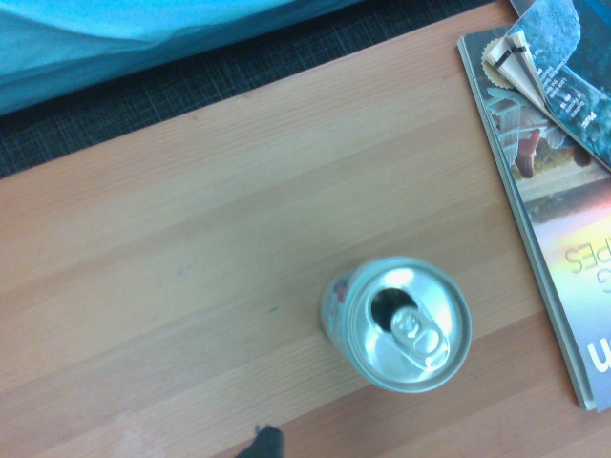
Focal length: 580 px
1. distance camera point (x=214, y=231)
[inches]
Maybe 14.9 in.
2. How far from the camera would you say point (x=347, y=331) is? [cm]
24.7 cm, roughly.
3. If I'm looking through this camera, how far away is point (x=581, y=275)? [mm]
Roughly 388 mm.
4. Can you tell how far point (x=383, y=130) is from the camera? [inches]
Looks like 15.6 in.
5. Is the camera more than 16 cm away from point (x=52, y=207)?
yes
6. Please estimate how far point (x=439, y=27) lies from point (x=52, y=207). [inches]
I'd say 11.2 in.
